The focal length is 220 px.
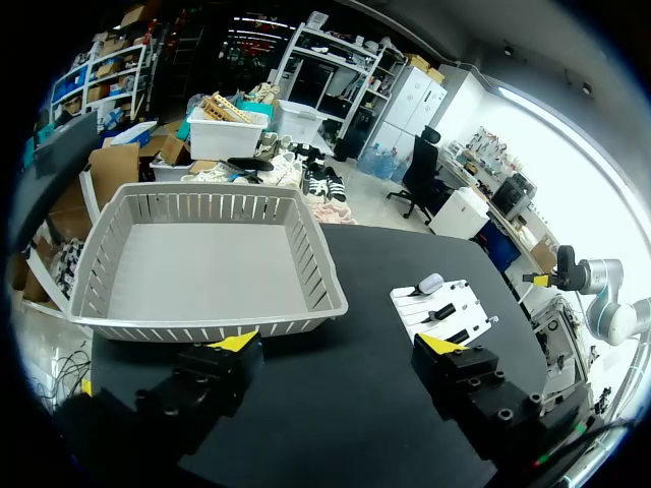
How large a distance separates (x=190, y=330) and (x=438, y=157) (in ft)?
11.74

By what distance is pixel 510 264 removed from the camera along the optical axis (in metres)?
2.40

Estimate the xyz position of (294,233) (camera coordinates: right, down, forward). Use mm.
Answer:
(-79, -39, 365)

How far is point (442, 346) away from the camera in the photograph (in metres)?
0.09

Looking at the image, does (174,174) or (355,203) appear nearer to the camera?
(174,174)

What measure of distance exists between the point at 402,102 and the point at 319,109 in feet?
4.08

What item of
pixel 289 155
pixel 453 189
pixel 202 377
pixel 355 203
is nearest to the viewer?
pixel 202 377

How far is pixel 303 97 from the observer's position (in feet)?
7.28

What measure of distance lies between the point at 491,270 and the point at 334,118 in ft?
9.38

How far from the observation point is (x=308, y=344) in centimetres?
26.8

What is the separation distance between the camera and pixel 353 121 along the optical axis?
2.73 m

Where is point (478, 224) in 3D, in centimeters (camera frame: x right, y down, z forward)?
(158.8, -36.8, 208.6)

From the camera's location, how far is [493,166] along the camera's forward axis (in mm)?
2552

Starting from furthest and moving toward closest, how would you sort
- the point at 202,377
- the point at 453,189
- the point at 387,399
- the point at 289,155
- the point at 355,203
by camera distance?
the point at 453,189 > the point at 355,203 > the point at 289,155 > the point at 387,399 > the point at 202,377

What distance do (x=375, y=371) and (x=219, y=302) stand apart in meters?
0.24

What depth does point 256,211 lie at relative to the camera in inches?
14.18

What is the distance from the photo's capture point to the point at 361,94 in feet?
7.77

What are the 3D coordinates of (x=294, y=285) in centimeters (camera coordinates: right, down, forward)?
(-7.1, 4.5, 32.4)

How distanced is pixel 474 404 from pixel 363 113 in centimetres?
337.6

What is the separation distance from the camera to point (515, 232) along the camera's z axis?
196.3 cm

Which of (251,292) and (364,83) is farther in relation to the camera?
(364,83)

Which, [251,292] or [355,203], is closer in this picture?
[251,292]

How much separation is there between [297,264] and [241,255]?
9.3 centimetres
